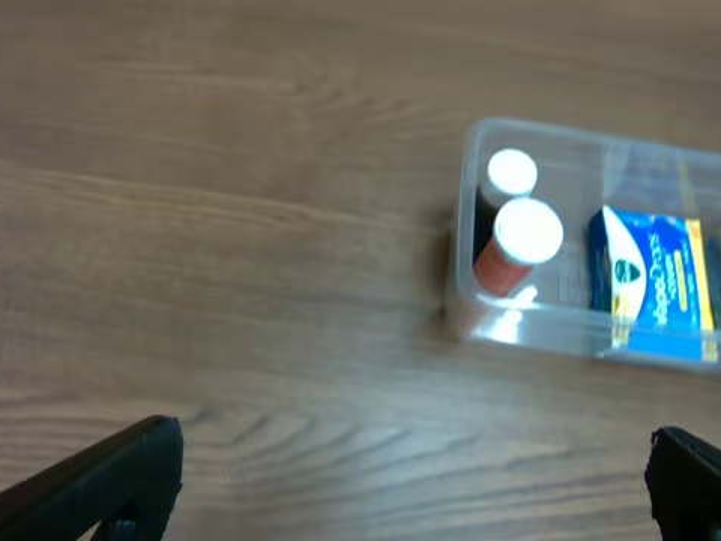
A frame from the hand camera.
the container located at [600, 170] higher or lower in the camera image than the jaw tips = higher
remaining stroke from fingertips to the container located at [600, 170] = 0.271m
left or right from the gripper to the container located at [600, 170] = right
